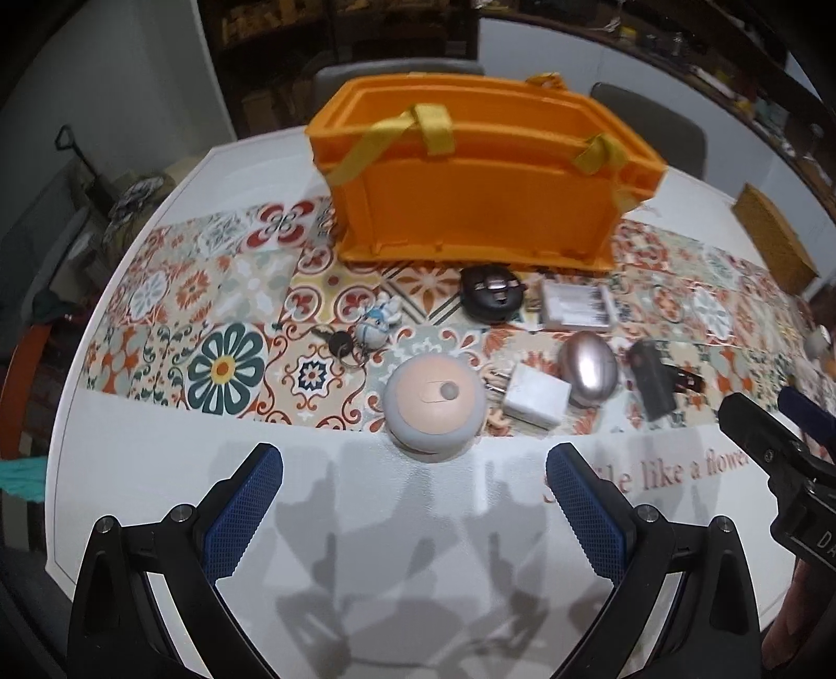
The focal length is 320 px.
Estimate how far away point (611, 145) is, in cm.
15.7
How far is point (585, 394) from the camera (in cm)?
21.5
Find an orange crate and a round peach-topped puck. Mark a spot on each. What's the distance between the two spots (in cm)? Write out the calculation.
Orange crate: pixel (471, 178), depth ≈ 21.6 cm
Round peach-topped puck: pixel (435, 405), depth ≈ 20.5 cm
Difference across the image ≈ 17.0 cm
Depth difference = 21.6 - 20.5 = 1.1 cm
Total distance = √(difference across the image² + depth difference²) = √(17.0² + 1.1²) = 17.0 cm
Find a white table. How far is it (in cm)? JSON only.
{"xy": [157, 470], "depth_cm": 21.1}
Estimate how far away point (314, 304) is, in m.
0.29
